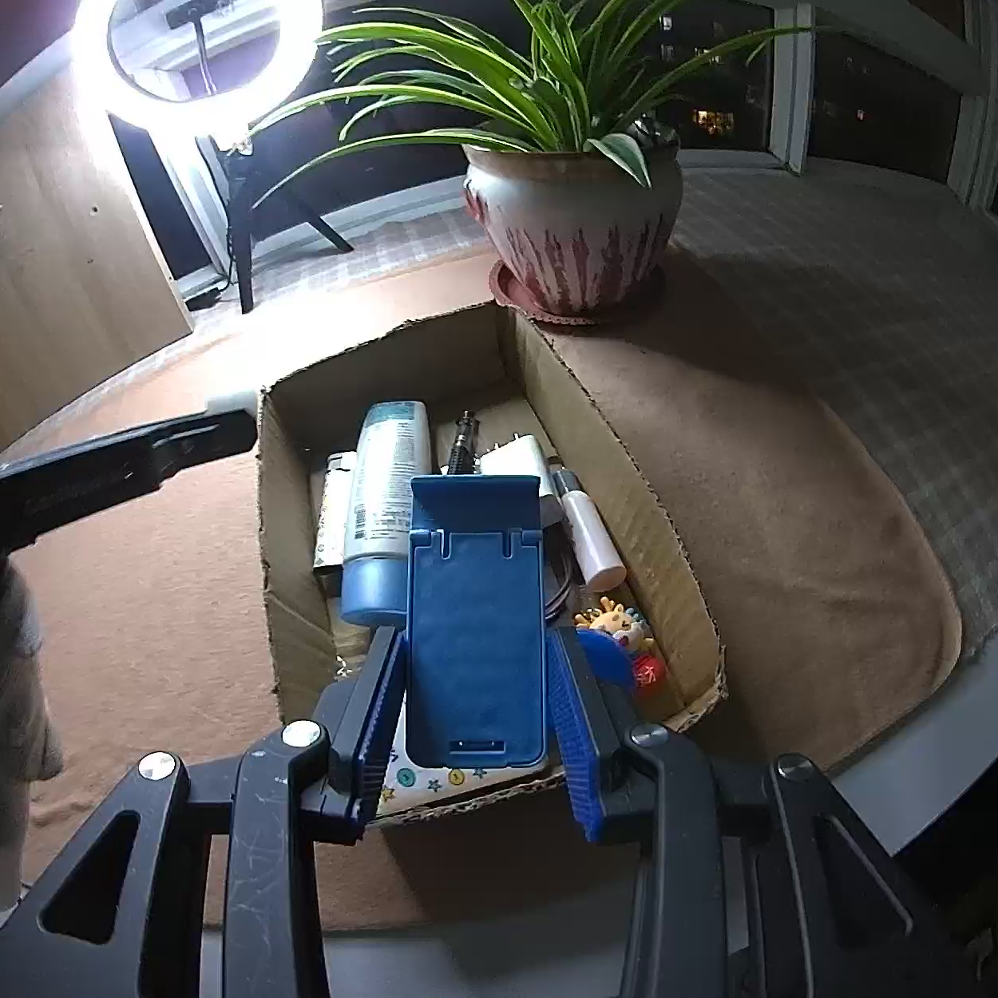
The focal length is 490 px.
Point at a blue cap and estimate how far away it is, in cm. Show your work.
Position in the image: (376, 581)
Opposite edges: (372, 626), (377, 555)
Apparent span = sqrt((377 - 372)**2 + (626 - 555)**2) = 71 px
Real span ~ 3.5 cm
Distance = focal length * real span / apparent span = 490 * 3.5 / 71 = 24.2 cm
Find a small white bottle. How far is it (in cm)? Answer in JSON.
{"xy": [602, 567], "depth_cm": 22.2}
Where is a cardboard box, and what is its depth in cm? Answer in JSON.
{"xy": [487, 362], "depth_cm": 32.1}
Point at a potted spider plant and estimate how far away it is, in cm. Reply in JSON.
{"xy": [572, 185], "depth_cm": 24.8}
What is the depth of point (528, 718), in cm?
11.1
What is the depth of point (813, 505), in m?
0.247
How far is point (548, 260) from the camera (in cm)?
30.6
